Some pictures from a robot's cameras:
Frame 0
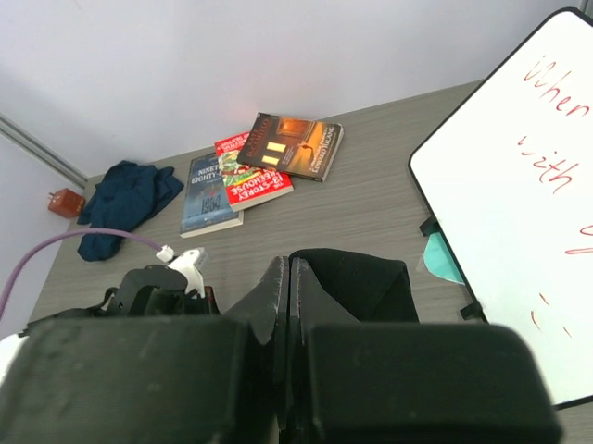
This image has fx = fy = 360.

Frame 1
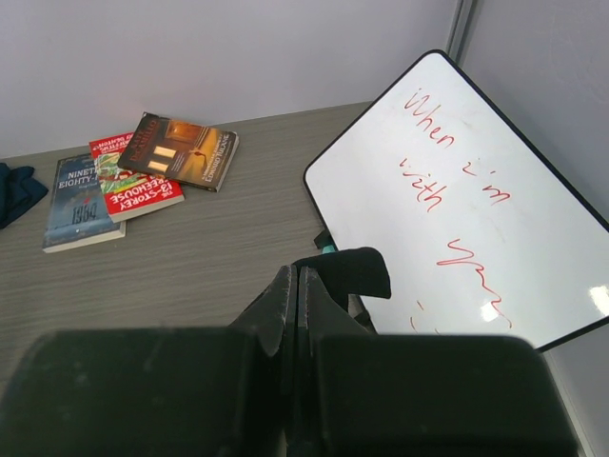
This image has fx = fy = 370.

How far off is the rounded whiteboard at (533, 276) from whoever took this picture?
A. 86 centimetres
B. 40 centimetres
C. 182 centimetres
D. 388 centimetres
B. 40 centimetres

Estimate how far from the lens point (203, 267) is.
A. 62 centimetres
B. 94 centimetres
A. 62 centimetres

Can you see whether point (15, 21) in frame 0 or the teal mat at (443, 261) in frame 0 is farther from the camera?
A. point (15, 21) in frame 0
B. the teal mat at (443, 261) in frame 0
A. point (15, 21) in frame 0

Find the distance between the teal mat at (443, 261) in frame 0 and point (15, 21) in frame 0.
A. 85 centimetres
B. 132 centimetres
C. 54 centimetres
A. 85 centimetres

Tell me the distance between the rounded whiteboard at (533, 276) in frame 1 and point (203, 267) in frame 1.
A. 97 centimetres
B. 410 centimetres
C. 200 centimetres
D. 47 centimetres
D. 47 centimetres

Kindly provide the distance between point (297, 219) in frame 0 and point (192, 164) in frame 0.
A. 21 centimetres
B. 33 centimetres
B. 33 centimetres

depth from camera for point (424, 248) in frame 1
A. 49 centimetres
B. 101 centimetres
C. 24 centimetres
A. 49 centimetres

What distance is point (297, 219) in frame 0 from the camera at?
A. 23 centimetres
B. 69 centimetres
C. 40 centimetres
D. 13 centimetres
B. 69 centimetres

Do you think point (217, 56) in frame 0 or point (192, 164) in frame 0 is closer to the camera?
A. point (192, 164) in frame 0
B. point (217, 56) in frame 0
B. point (217, 56) in frame 0

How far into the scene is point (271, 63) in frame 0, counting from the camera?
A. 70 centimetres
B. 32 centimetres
A. 70 centimetres

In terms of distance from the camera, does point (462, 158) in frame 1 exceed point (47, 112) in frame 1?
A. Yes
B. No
B. No

